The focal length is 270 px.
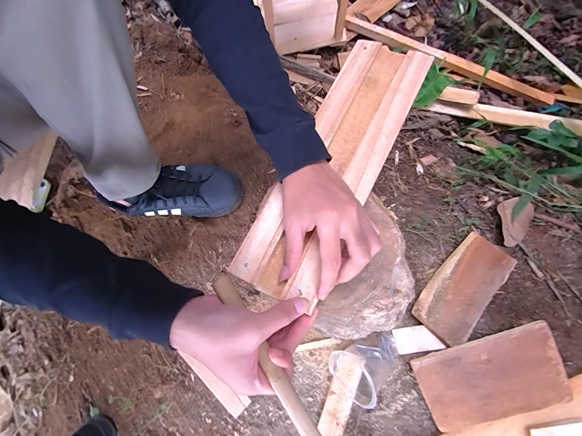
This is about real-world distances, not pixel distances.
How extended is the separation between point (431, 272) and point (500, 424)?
8.45 inches

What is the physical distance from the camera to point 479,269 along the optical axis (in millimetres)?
434

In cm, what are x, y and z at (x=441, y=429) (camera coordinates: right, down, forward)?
(21.1, 29.8, 37.5)

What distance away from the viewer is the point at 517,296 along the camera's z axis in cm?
42.7

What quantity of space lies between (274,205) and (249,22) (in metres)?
0.206

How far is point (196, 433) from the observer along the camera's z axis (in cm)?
47.3

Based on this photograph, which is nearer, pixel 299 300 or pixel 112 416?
pixel 299 300

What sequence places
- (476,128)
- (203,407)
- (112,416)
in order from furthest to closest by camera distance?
(476,128), (112,416), (203,407)

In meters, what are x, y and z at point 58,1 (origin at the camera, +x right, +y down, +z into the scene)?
(-0.156, -0.145, 0.178)

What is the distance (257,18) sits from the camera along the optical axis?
0.305 metres

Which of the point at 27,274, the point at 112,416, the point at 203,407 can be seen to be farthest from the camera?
the point at 112,416

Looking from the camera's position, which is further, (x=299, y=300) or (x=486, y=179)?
(x=486, y=179)

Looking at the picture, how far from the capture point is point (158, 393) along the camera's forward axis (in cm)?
46.5

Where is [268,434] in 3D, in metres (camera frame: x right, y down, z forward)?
(-0.037, 0.355, 0.436)

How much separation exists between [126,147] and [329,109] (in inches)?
10.54

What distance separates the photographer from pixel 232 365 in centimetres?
23.6

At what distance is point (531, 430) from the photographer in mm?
355

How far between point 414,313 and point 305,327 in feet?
0.719

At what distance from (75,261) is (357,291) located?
28.7 centimetres

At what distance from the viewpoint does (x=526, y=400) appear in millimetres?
364

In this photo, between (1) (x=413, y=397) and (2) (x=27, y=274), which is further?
(1) (x=413, y=397)

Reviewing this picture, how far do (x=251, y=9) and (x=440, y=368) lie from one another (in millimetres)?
518

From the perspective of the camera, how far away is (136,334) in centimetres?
23.5
